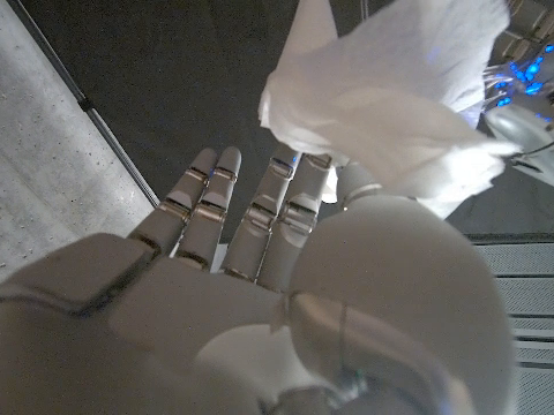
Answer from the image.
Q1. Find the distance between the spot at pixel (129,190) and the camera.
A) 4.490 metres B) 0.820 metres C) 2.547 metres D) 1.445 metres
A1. B) 0.820 metres

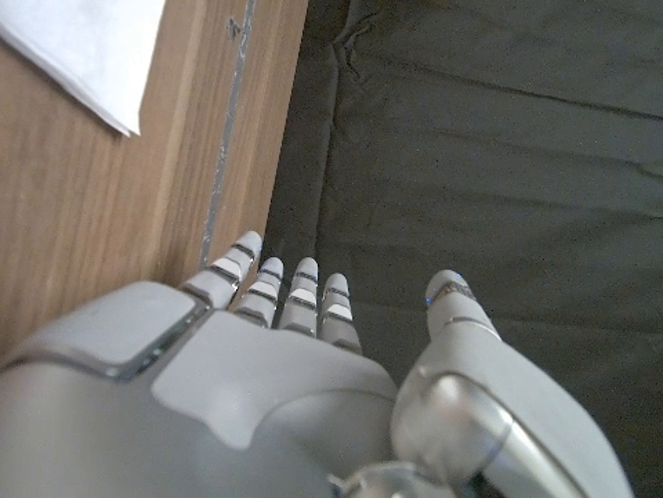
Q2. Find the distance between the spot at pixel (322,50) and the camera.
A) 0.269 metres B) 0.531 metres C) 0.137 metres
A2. B) 0.531 metres

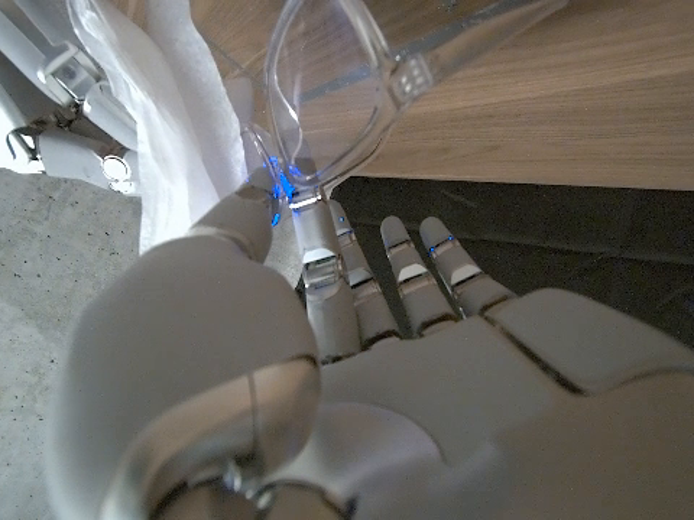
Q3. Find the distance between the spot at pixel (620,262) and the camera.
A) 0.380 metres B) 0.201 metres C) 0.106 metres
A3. A) 0.380 metres

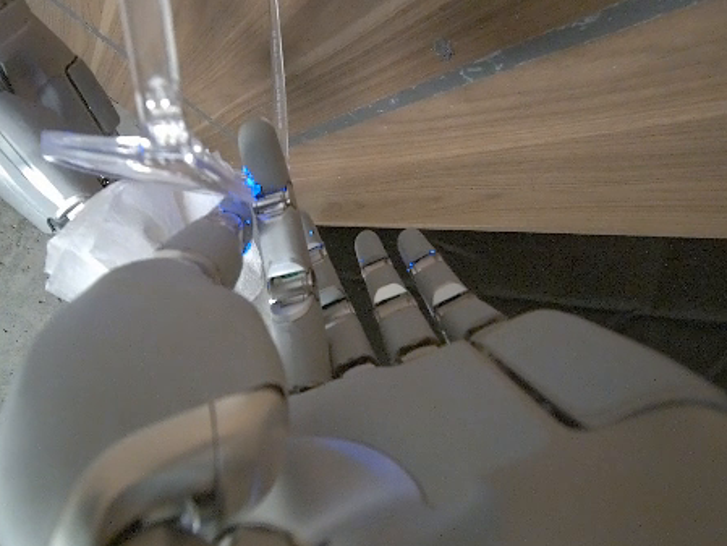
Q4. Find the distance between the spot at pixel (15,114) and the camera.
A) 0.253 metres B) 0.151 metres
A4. B) 0.151 metres

